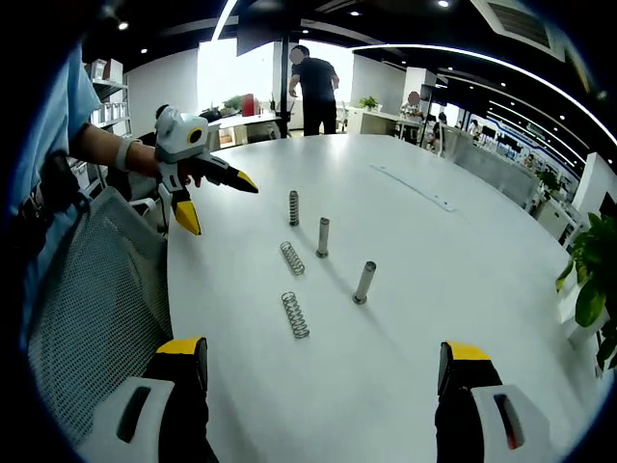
How far does the spot at (181, 243) lie from the point of view of this shot? Reply in plain English. Roughly 11.3 in from the viewpoint.
I want the one farther from the camera, the spot at (260, 170) or the spot at (228, 204). Reply in plain English. The farther one is the spot at (260, 170).
What's the camera depth reading for the spot at (308, 203)? Reply in plain English. Roughly 15.4 in from the viewpoint.
Distance of the spot at (338, 241) from camera < 20 in? True or false? true
Which is more close to camera, the spot at (234, 142) or the spot at (442, 310)? Reply in plain English. The spot at (442, 310) is the nearer one.
